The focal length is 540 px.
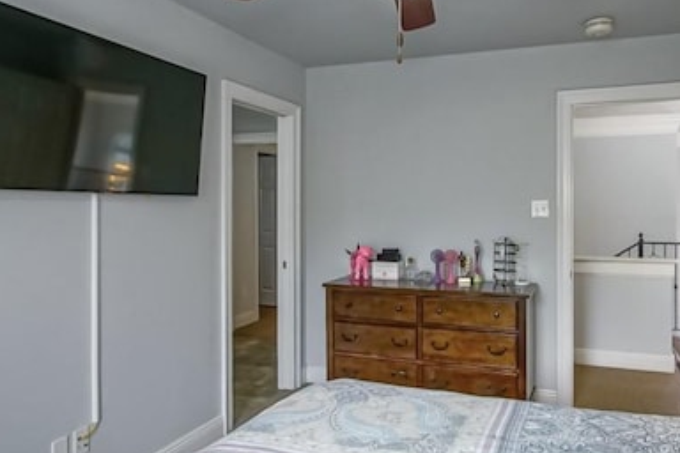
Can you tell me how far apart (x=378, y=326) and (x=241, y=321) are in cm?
303

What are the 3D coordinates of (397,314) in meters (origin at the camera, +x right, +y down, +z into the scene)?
(0.37, 0.53, 3.33)

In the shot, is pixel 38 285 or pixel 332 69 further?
pixel 332 69

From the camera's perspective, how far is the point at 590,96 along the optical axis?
10.4 feet

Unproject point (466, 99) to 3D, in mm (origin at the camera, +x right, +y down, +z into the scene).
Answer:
(861, -854, 3544)

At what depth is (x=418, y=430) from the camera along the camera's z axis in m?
1.56

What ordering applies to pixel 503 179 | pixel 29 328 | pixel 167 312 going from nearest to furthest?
pixel 29 328 → pixel 167 312 → pixel 503 179

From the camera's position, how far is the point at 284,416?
1.74m

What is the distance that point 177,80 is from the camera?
273 centimetres

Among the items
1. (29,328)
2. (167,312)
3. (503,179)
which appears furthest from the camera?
(503,179)

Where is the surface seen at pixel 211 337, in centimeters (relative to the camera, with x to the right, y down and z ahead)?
(-69, 61, 321)

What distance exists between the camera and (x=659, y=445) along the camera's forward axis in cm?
135

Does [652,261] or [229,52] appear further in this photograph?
[652,261]

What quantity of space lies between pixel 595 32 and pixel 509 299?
62.2 inches

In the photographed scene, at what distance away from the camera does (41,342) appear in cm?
230

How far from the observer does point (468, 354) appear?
313 centimetres

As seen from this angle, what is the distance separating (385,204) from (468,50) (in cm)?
120

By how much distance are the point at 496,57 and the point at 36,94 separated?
2571 millimetres

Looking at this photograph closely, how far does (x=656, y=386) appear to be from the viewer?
3.64 meters

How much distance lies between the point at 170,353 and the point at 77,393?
0.54m

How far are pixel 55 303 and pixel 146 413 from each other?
769mm

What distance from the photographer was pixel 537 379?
11.2 feet

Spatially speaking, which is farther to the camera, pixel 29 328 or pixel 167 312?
pixel 167 312
